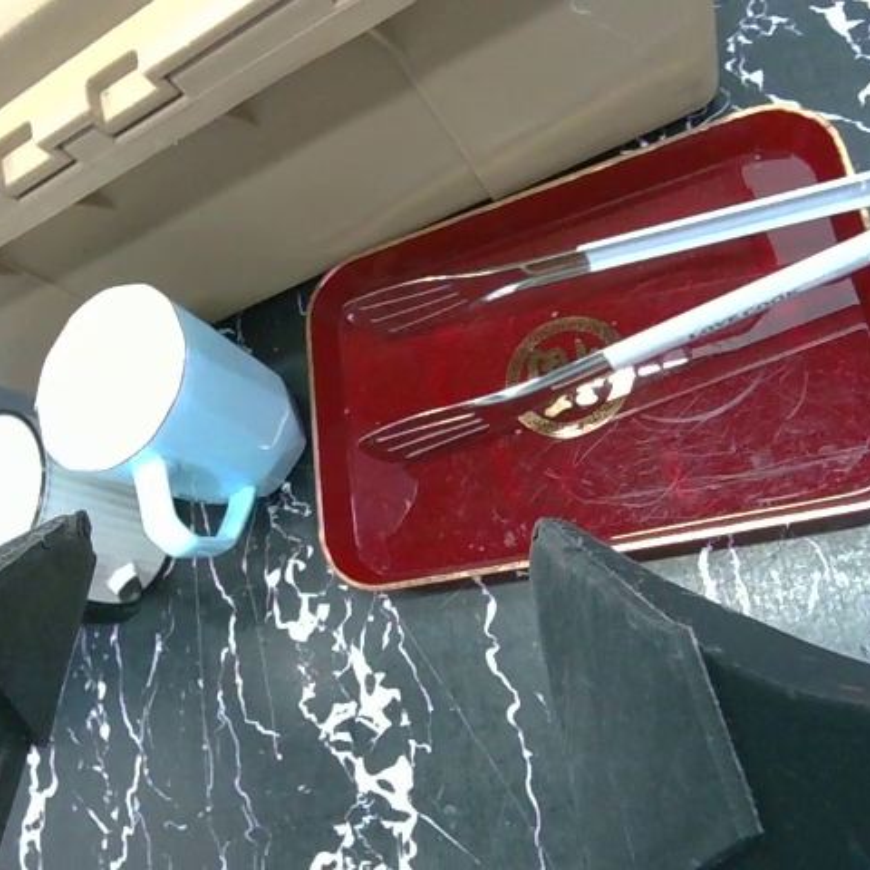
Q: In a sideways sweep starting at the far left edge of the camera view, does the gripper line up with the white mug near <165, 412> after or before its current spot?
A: Before.
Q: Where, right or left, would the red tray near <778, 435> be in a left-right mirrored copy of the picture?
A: Left.
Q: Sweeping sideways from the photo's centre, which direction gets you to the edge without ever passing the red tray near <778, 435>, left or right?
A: Left.
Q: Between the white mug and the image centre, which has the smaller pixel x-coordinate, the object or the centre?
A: The object.
